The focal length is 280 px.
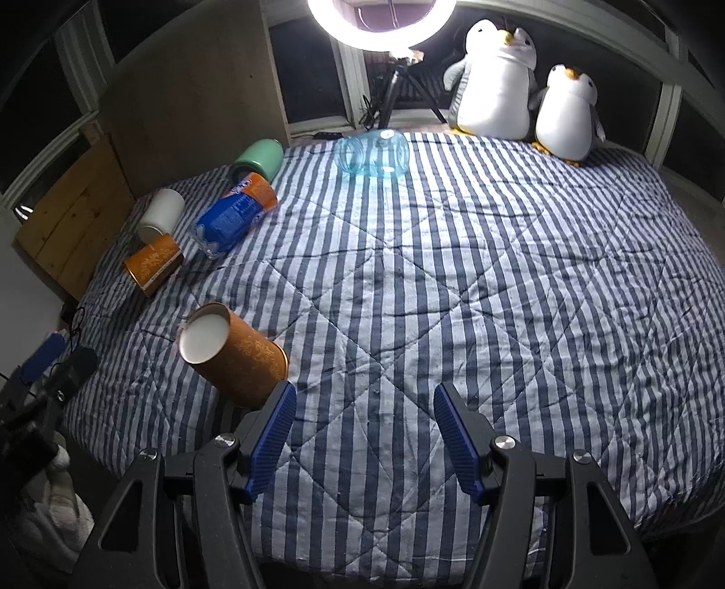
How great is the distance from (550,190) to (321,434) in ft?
1.50

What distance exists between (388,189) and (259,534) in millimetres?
436

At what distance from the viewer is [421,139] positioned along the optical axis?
0.44 metres

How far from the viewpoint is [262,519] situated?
0.18 metres

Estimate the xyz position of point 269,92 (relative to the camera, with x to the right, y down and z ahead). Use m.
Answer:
(-0.190, -0.447, 0.406)

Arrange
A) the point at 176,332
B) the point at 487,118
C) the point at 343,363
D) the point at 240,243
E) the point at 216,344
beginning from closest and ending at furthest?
the point at 216,344
the point at 343,363
the point at 176,332
the point at 240,243
the point at 487,118

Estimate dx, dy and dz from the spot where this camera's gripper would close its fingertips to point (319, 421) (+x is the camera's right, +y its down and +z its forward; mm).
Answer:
(-39, 54, 94)

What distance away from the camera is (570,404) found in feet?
0.63

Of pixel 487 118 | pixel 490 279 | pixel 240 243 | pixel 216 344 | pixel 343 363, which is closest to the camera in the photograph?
pixel 216 344

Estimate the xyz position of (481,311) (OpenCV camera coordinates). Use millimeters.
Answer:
(115, -3, 257)

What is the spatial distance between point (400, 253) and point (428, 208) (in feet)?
0.29

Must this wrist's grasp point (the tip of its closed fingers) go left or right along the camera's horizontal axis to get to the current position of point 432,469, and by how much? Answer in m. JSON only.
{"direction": "right", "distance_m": 0.053}

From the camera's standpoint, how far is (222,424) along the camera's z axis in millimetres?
230

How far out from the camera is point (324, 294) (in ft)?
0.95

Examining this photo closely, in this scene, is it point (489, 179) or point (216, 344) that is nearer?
point (216, 344)

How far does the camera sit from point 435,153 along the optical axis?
0.41 m

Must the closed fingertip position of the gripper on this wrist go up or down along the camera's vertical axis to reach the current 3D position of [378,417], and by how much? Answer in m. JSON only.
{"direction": "down", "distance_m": 0.048}

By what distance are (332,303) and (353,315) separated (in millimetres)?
27

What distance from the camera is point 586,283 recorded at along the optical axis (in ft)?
0.82

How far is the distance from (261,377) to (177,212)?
42.5 centimetres

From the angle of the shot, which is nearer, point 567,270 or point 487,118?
point 567,270

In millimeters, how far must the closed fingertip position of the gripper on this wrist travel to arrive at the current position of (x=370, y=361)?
116

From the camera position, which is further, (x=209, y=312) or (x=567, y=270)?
(x=567, y=270)

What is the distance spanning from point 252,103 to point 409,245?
472mm

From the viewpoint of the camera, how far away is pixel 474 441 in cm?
7.7

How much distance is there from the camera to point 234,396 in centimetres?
21.8

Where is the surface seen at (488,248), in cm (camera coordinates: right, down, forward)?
(14.3, -7.6, 29.3)
